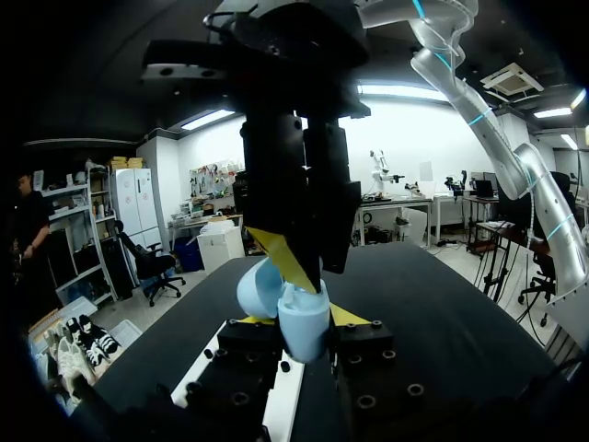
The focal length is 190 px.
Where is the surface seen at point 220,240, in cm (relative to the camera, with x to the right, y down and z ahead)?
(-100.9, 10.1, 208.0)

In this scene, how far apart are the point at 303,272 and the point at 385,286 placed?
36.5cm

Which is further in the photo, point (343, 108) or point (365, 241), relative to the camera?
point (365, 241)

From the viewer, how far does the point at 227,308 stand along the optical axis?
372 millimetres

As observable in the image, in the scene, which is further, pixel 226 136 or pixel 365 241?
pixel 226 136

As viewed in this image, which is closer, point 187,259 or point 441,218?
point 187,259

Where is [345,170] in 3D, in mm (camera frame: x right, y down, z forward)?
(19, -31, 93)

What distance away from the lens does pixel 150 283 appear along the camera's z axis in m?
1.938

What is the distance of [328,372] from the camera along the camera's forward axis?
199 millimetres

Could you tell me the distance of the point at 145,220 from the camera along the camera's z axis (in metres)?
2.445

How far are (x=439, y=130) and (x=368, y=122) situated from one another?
134.9 cm

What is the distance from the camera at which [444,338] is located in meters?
0.201

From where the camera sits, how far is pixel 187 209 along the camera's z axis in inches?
125.47

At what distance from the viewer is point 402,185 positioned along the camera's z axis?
8.428 ft

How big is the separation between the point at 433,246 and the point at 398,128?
77.19 inches

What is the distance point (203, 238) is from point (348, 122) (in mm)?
2710

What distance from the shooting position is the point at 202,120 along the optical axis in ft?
8.219
